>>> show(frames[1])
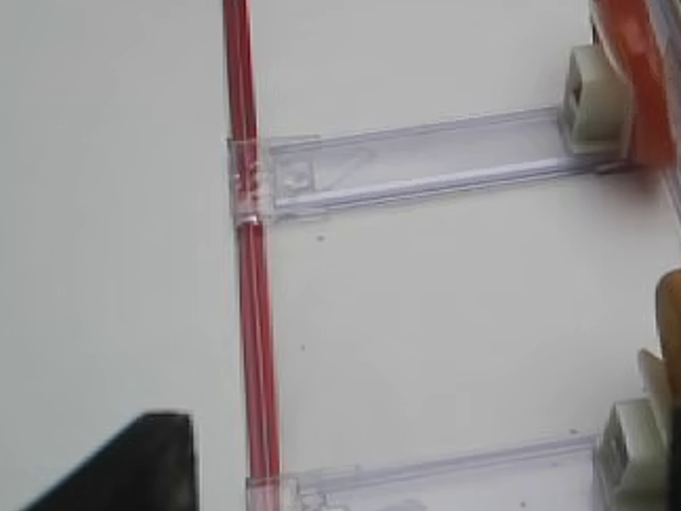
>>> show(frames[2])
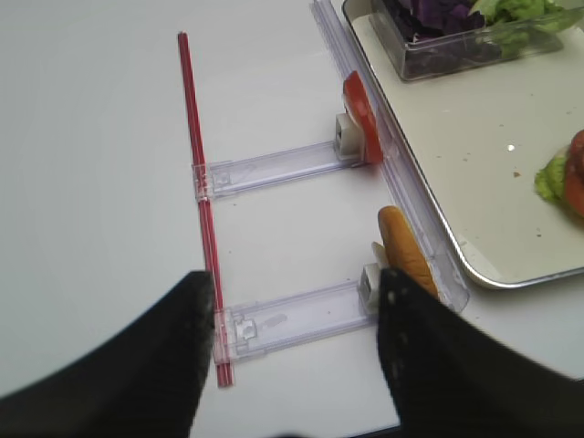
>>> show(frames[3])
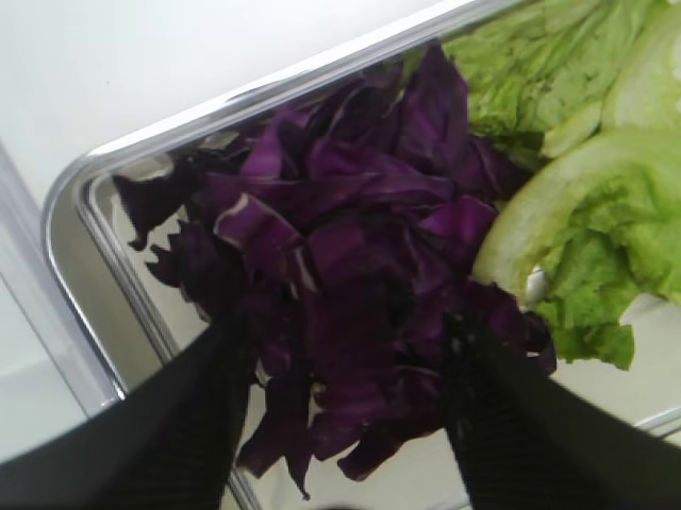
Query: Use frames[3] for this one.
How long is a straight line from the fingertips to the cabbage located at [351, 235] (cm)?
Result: 3.2
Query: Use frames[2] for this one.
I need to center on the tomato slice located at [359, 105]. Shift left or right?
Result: right
